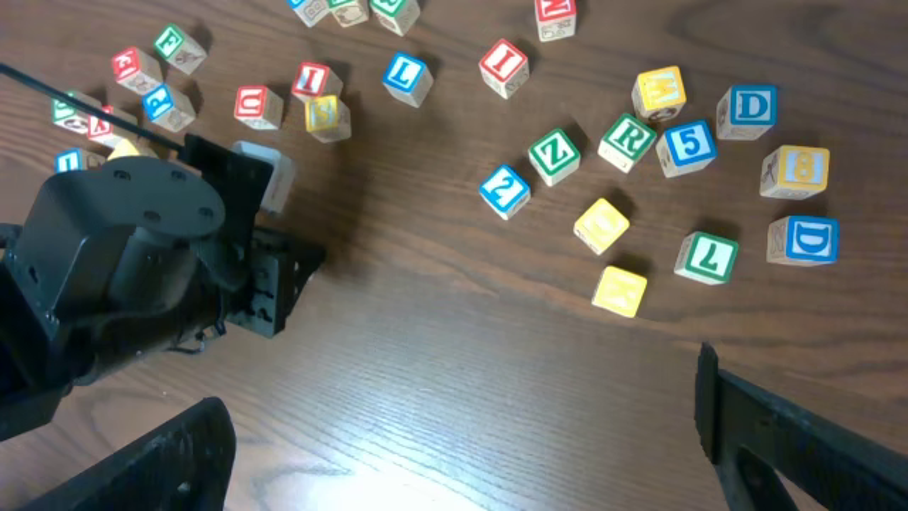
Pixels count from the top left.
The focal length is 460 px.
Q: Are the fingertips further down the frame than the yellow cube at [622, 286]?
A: Yes
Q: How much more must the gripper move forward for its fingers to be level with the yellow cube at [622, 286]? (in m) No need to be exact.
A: ~0.23 metres
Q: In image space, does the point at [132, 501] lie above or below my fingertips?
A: Below
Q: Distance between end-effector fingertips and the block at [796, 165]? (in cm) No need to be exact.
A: ~35 centimetres
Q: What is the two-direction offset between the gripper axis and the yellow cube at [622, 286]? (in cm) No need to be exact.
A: Right by 13 centimetres and down by 9 centimetres
